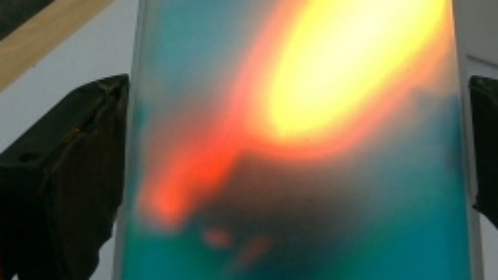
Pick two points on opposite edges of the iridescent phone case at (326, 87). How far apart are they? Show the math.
Real size ~ 6.4 cm
Opposite edges: (133, 87), (459, 87)
Size in pixels = 459 - 133 = 326 px
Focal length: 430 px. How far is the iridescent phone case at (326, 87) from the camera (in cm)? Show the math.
Distance from the camera = focal length * real size / size in pixels = 430 * 6.4 / 326 = 8.4 cm
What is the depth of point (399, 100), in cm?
8.4
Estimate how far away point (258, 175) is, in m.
0.081
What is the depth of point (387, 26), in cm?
8.7
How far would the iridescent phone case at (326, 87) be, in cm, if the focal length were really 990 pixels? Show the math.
Distance from the camera = focal length * real size / size in pixels = 990 * 6.4 / 326 = 19.4 cm
